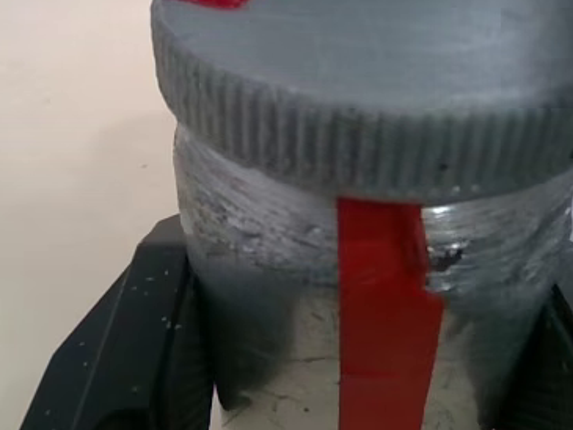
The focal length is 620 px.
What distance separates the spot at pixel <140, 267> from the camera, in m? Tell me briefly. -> Somewhere near 0.074 m.
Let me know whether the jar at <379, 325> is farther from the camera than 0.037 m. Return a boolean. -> true
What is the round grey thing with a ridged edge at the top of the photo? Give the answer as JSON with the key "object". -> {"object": "lid"}
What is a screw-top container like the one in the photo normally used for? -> It is normally used to store things and keep them sealed inside.
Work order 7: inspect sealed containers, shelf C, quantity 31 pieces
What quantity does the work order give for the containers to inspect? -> 31 pieces
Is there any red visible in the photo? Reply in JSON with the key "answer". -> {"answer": "yes"}
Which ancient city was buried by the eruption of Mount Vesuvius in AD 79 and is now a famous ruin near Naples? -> Pompeii
